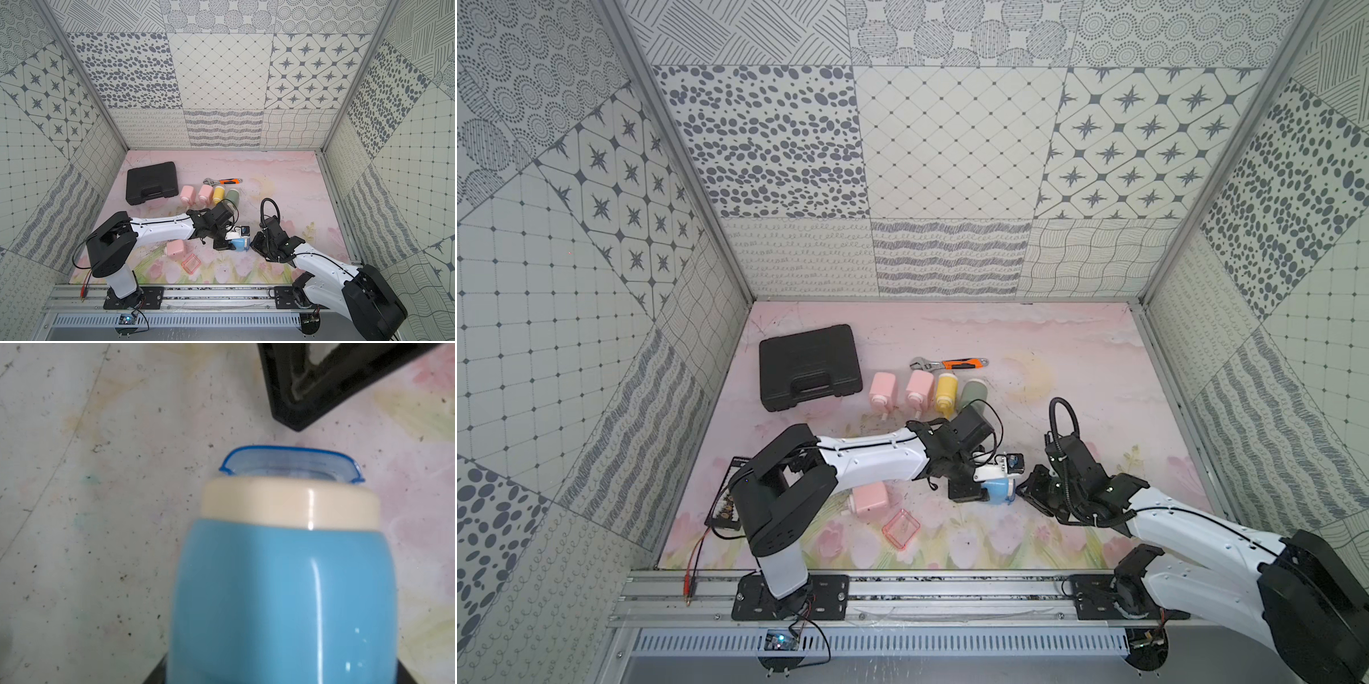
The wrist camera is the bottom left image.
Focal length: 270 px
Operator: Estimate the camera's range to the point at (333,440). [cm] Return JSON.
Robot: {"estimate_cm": 12.7}
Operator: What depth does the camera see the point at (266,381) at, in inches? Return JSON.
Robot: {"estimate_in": 4.0}
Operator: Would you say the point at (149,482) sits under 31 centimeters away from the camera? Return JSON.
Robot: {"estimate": true}
